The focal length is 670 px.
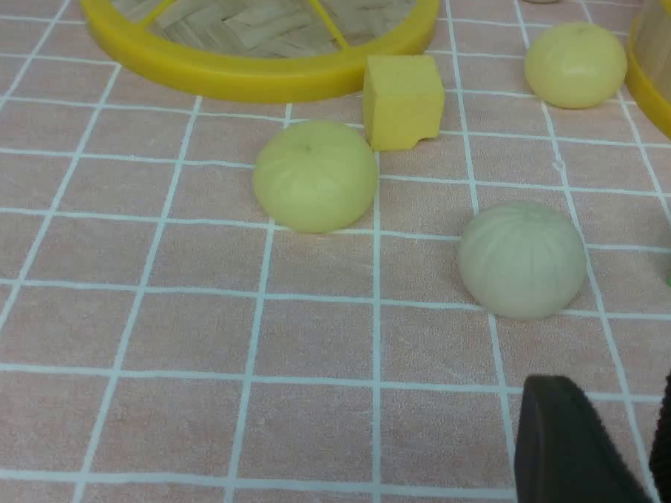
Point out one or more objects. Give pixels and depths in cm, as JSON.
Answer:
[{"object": "off-white bun", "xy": [521, 260], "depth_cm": 26.9}, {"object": "yellow bun", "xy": [315, 177], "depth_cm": 29.3}]

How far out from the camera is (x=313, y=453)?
23.6 cm

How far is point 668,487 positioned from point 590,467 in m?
0.03

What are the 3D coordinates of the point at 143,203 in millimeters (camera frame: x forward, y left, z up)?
(318, 90, 23)

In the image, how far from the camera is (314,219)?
300 millimetres

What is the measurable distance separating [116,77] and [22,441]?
227 millimetres

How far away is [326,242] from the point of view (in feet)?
1.02

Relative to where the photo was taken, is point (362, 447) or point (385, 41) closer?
point (362, 447)

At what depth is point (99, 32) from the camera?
0.39 m

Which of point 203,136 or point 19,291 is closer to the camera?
point 19,291

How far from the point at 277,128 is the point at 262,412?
0.575ft

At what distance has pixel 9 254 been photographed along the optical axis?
289 millimetres

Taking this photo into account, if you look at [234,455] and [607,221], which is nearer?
[234,455]

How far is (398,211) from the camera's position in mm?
330

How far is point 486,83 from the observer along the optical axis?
16.31 inches

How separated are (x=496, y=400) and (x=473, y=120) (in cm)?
18.7

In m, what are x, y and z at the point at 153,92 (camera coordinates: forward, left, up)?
(0.380, 0.102, 0.089)

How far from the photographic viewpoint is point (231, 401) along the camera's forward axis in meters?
0.25
